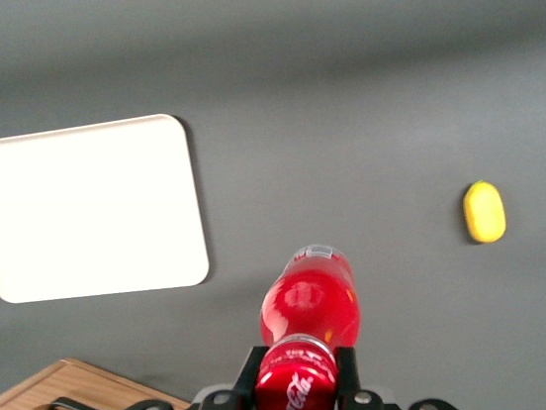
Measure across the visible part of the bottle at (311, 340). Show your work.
True span ~ 4.1 cm
Edge pixels: (263, 337), (354, 343)
Apparent span = sqrt((354 - 263)**2 + (343 - 337)**2) = 91 px
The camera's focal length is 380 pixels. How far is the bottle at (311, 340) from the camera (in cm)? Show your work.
Depth = focal length * true span / apparent span = 380 * 4.1 / 91 = 17.1 cm
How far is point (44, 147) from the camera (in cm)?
58.9
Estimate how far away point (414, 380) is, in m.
0.617
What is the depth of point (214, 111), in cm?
56.5
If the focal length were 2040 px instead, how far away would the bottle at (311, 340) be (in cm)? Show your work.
Depth = focal length * true span / apparent span = 2040 * 4.1 / 91 = 91.9 cm
